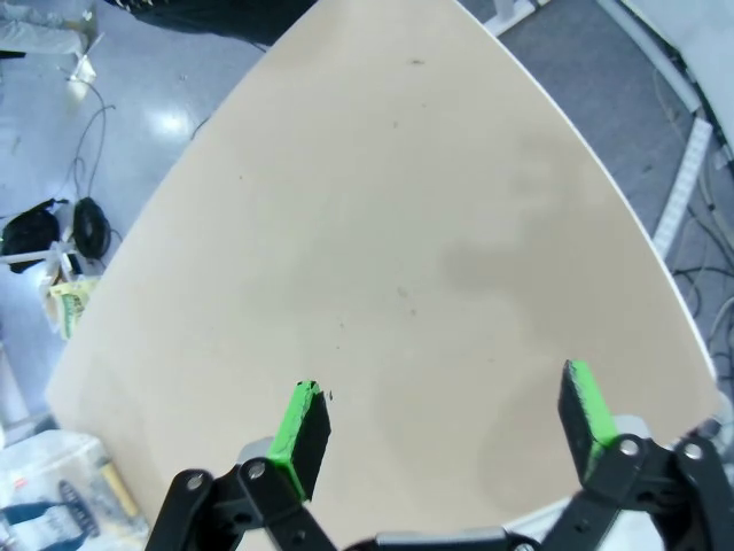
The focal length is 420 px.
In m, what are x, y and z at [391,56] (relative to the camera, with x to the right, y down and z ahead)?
(0.025, -0.235, 0.386)

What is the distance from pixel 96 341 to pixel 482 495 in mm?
610

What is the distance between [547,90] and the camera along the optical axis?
3.589 feet

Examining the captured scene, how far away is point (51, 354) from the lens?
83.39 inches

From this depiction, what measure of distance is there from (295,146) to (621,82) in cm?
115.1

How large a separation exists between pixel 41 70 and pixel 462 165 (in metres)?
2.809

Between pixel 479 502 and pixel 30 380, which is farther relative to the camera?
pixel 30 380

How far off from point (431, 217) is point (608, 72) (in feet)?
3.600

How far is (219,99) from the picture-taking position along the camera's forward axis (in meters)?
1.426

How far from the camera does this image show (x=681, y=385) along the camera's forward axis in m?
0.350

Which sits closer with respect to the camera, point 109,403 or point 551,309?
point 551,309

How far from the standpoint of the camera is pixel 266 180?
44.4cm

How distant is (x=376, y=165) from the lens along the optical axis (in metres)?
0.410

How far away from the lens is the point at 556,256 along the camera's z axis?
1.233ft

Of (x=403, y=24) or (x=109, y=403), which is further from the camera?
(x=109, y=403)

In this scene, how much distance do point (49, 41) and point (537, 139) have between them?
2.885 m

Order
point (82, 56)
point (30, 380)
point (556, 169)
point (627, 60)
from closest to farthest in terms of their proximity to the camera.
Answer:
point (556, 169), point (627, 60), point (82, 56), point (30, 380)

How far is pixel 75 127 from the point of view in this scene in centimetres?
169.8

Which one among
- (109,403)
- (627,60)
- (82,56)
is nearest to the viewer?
(109,403)

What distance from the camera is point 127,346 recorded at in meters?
0.546

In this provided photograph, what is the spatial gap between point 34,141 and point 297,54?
2497 millimetres

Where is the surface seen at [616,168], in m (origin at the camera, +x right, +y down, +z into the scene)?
(0.753, -0.350, 1.067)

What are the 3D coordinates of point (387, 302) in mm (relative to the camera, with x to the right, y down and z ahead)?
(20, 19, 430)
